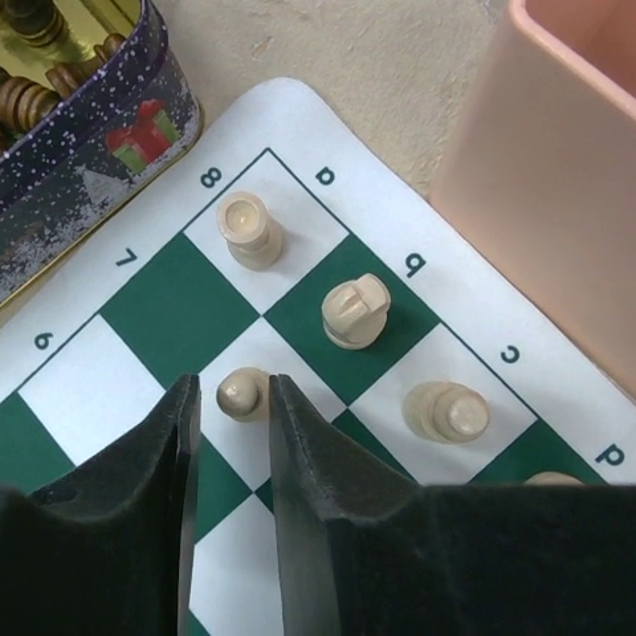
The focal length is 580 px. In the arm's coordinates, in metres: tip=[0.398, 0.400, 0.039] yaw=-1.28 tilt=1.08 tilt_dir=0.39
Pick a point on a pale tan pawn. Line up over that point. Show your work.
Pale tan pawn: at (240, 395)
Spot straight below the gripper: (237, 387)
Error right in the image ≈ 0.000 m
Error up in the image ≈ -0.002 m
Image right, in the arm's axes = (cos(yaw), sin(yaw)) = (cos(-1.28), sin(-1.28)) = (0.287, -0.958)
Image up, in the arm's axes = (-sin(yaw), cos(yaw)) = (0.958, 0.287)
Move = error right * image right + error up * image up = 0.000 * (0.287, -0.958) + (-0.002) * (0.958, 0.287) = (-0.002, -0.001) m
New position = tip + move = (0.398, 0.400) + (-0.002, -0.001) = (0.396, 0.399) m
Distance to move = sqrt((-0.002)^2 + (-0.001)^2) = 0.002 m
Already lined up (within 0.02 m)? 0.002 < 0.02, so yes
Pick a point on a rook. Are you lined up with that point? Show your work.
Rook: at (252, 229)
Spot straight below the gripper: (237, 387)
Error right in the image ≈ 0.006 m
Error up in the image ≈ 0.040 m
Image right, in the arm's axes = (cos(yaw), sin(yaw)) = (cos(-1.28), sin(-1.28)) = (0.287, -0.958)
Image up, in the arm's axes = (-sin(yaw), cos(yaw)) = (0.958, 0.287)
Move = error right * image right + error up * image up = 0.006 * (0.287, -0.958) + 0.040 * (0.958, 0.287) = (0.040, 0.006) m
New position = tip + move = (0.398, 0.400) + (0.040, 0.006) = (0.438, 0.406) m
Distance to move = sqrt(0.040^2 + 0.006^2) = 0.040 m
Lined up (within 0.02 m)? 0.040 >= 0.02, so no
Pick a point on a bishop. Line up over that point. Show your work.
Bishop: at (448, 412)
Spot straight below the gripper: (237, 387)
Error right in the image ≈ 0.050 m
Error up in the image ≈ -0.008 m
Image right, in the arm's axes = (cos(yaw), sin(yaw)) = (cos(-1.28), sin(-1.28)) = (0.287, -0.958)
Image up, in the arm's axes = (-sin(yaw), cos(yaw)) = (0.958, 0.287)
Move = error right * image right + error up * image up = 0.050 * (0.287, -0.958) + (-0.008) * (0.958, 0.287) = (0.007, -0.050) m
New position = tip + move = (0.398, 0.400) + (0.007, -0.050) = (0.405, 0.350) m
Distance to move = sqrt(0.007^2 + (-0.050)^2) = 0.050 m
Already lined up (within 0.02 m)? 0.050 >= 0.02, so no
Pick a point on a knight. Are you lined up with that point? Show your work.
Knight: at (354, 312)
Spot straight below the gripper: (237, 387)
Error right in the image ≈ 0.031 m
Error up in the image ≈ 0.016 m
Image right, in the arm's axes = (cos(yaw), sin(yaw)) = (cos(-1.28), sin(-1.28)) = (0.287, -0.958)
Image up, in the arm's axes = (-sin(yaw), cos(yaw)) = (0.958, 0.287)
Move = error right * image right + error up * image up = 0.031 * (0.287, -0.958) + 0.016 * (0.958, 0.287) = (0.024, -0.025) m
New position = tip + move = (0.398, 0.400) + (0.024, -0.025) = (0.422, 0.375) m
Distance to move = sqrt(0.024^2 + (-0.025)^2) = 0.035 m
Lined up (within 0.02 m)? 0.035 >= 0.02, so no
